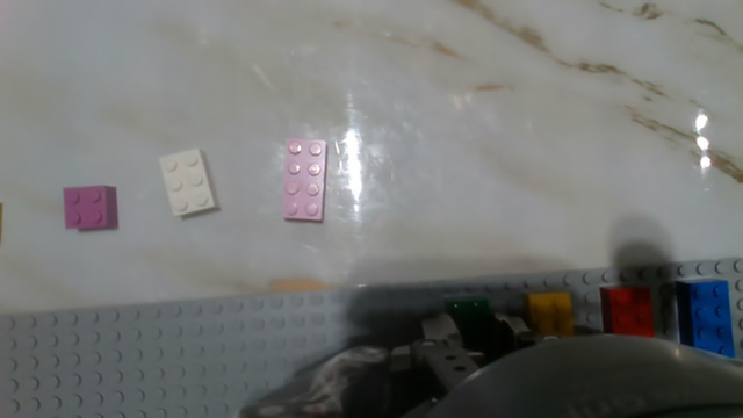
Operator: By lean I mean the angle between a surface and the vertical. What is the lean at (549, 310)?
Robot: About 88°
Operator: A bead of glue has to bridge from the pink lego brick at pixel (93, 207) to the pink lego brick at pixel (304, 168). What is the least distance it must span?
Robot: About 2.6 in
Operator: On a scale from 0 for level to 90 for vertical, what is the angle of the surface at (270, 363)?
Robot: About 1°
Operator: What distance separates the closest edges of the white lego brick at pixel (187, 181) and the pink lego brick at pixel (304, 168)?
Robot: About 1.0 in
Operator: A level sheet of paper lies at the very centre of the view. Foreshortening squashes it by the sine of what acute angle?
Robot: About 86°
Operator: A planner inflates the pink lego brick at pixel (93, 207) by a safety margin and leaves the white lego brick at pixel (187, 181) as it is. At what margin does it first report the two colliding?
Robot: About 0.8 in
